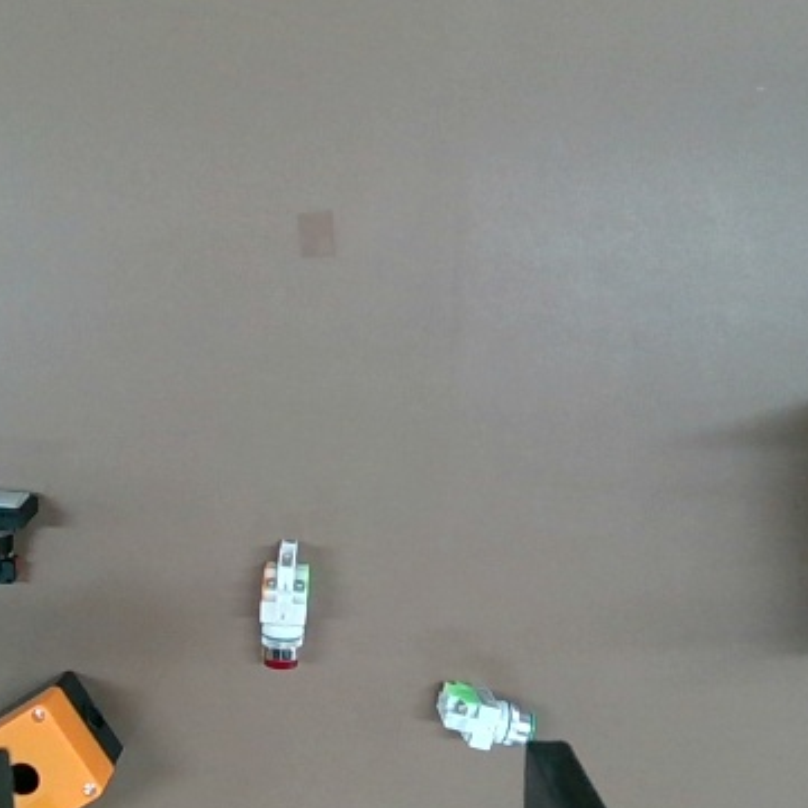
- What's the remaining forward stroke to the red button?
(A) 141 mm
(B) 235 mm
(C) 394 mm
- C
